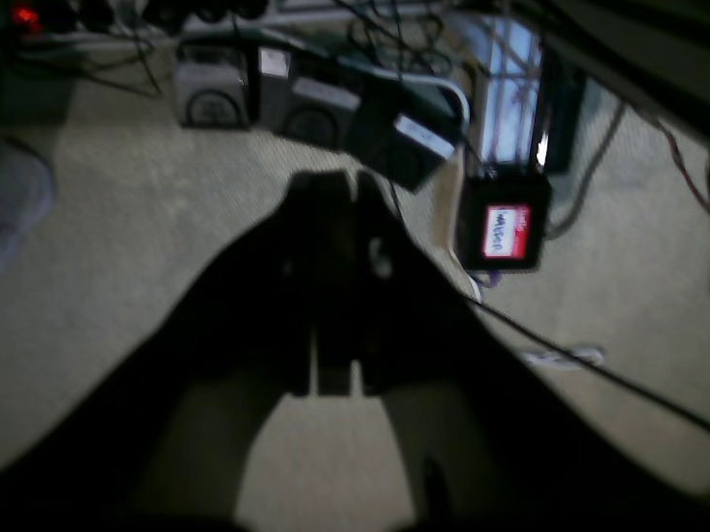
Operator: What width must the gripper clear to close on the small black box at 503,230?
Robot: The small black box at 503,230 has a width of 9.5cm.
